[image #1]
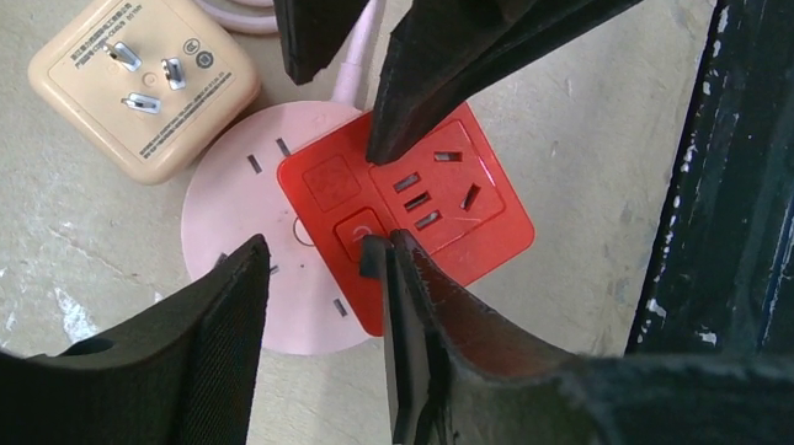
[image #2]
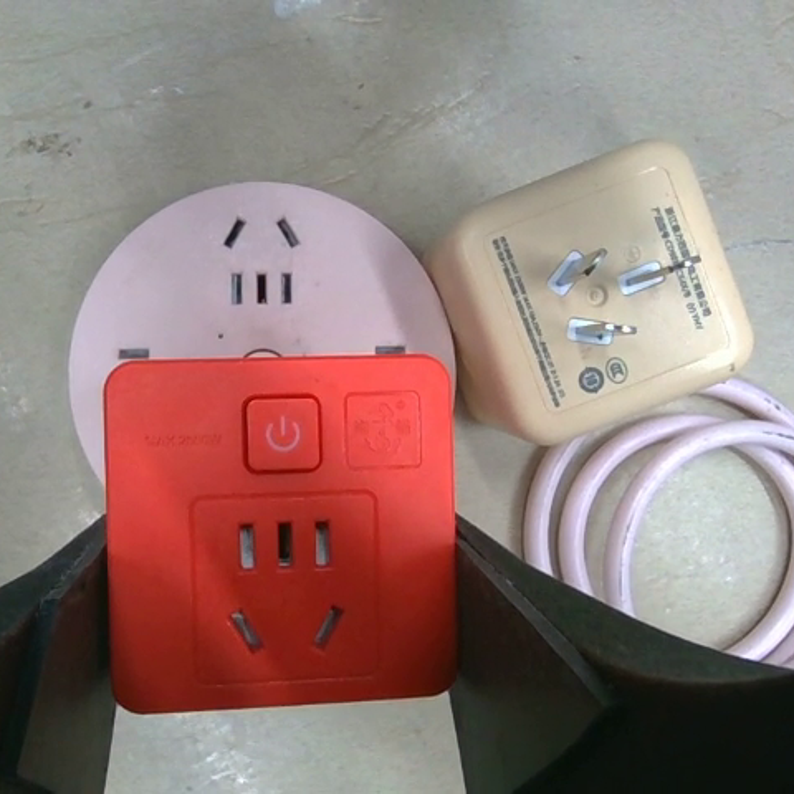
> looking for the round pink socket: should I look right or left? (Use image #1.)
left
